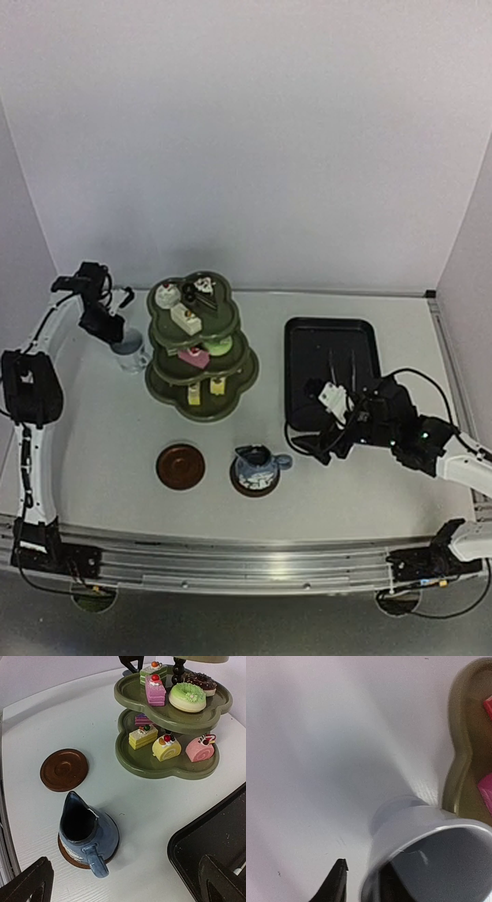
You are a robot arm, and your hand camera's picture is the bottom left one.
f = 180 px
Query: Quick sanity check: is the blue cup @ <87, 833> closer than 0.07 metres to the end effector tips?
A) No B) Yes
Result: A)
